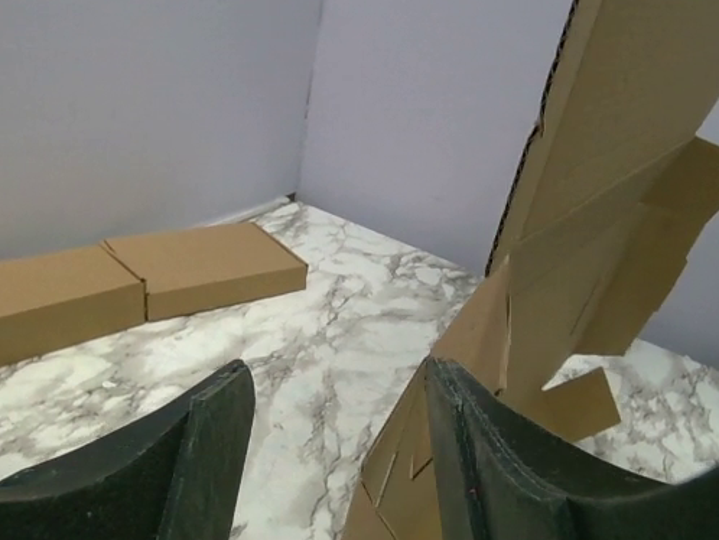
From the camera's viewpoint, the closer of the surface at 74,267 and the surface at 672,324 is the surface at 74,267.
The distance from the camera to the surface at 197,156 is 76 centimetres.
The surface at 451,379 lies at a distance from the surface at 706,192 of about 34 centimetres.
